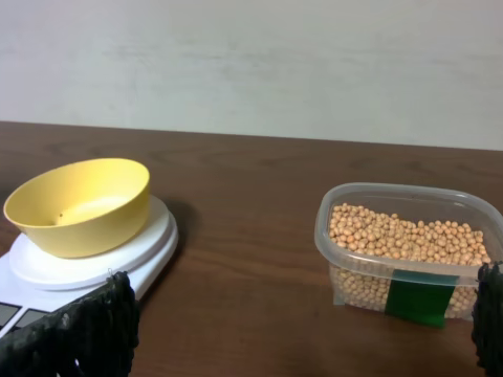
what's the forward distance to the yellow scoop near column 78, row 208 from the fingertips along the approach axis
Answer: about 232 mm
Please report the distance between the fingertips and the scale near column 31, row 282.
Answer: about 296 mm
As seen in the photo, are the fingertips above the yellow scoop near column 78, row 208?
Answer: no
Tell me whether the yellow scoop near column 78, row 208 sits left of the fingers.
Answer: yes
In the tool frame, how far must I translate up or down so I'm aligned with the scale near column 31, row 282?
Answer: 119 mm down
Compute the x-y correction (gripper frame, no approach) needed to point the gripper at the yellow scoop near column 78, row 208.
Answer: 229 mm to the left, 93 mm down
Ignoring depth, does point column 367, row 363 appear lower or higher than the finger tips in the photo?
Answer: lower
